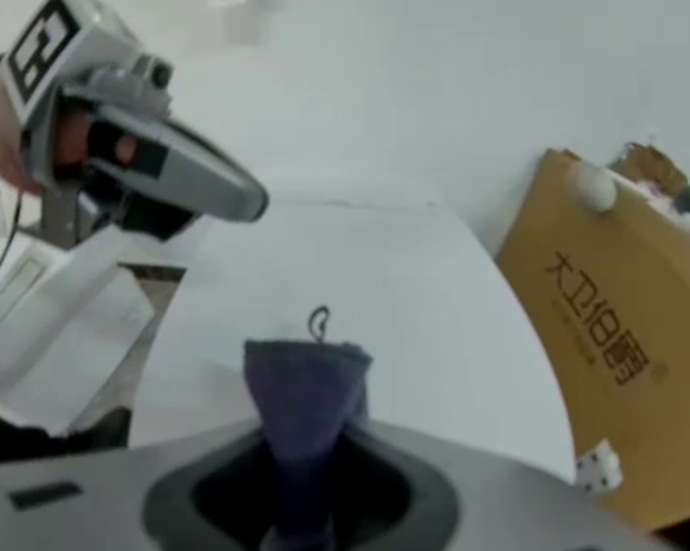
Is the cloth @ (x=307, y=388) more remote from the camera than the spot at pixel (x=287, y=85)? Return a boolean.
false
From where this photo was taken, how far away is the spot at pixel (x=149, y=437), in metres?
Depth: 0.107 metres.
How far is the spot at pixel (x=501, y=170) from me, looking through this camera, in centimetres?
That's 64.4 centimetres.
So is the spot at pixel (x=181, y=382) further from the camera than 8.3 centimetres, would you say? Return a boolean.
true
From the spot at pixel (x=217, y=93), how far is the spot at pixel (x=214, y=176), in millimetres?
623 millimetres
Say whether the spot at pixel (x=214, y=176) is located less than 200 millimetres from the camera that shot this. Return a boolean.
true
